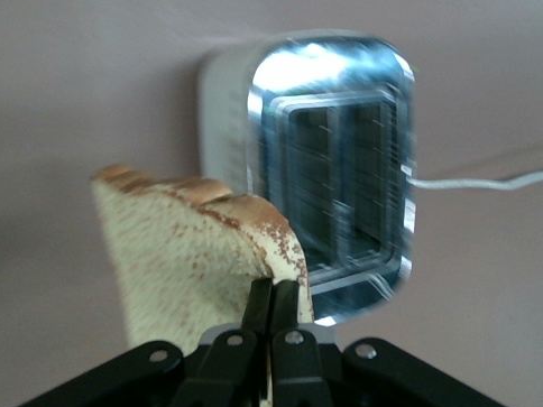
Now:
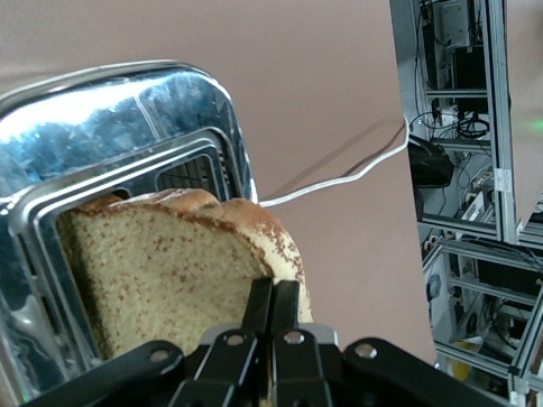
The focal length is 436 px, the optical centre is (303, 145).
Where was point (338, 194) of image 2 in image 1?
[486, 199]
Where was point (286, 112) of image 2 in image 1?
[452, 113]
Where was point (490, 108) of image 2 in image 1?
out of view
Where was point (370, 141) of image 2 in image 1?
[531, 160]
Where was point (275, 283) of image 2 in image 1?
on the gripper
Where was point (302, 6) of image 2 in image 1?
[486, 24]
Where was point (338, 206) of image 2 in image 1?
[484, 210]
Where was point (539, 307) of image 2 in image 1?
out of view
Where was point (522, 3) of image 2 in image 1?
out of view
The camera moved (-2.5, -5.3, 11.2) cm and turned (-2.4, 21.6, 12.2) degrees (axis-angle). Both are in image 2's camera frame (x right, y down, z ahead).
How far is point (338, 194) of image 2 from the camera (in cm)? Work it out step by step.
In image 1: (486, 199)
Lens distortion: small
With the camera's turn undone = (486, 199) rotated by (2.4, -21.6, -12.2) degrees = (317, 157)
Parallax in y = 157 - 194 = -37 px
Pixels from centre = 157 - 145 = 12 px
Depth = (focal length * move down - pixels from centre * move ahead) / parallax = (436 * (-5.3) - 12 * 11.2) / (-37) = (-2310.8 - 134.4) / (-37) = -2445.2 / (-37) = 66.1 cm
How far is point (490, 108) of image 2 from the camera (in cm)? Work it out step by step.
In image 1: out of view, so can't triangulate
Depth ≈ 132.2 cm
